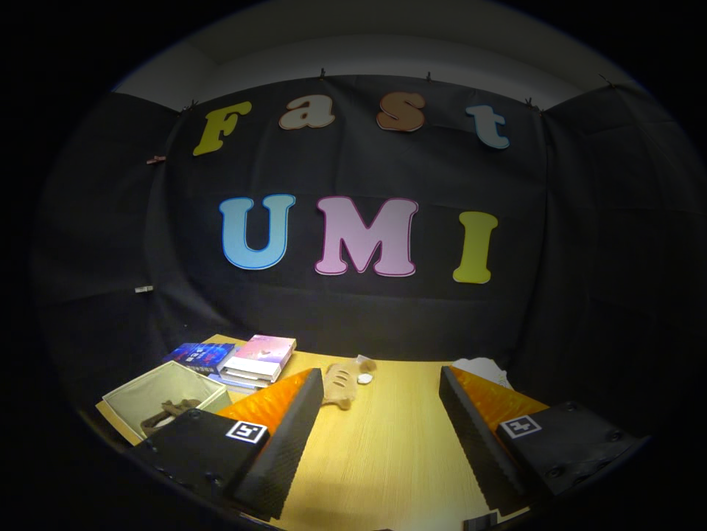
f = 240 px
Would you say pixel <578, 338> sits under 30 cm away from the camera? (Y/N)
N.

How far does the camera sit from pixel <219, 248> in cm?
90.1

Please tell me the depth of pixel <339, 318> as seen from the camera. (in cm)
88.6

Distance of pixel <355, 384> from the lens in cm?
56.2

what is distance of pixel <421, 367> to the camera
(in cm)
70.2

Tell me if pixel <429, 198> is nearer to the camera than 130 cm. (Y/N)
Y.

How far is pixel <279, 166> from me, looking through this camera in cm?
83.7

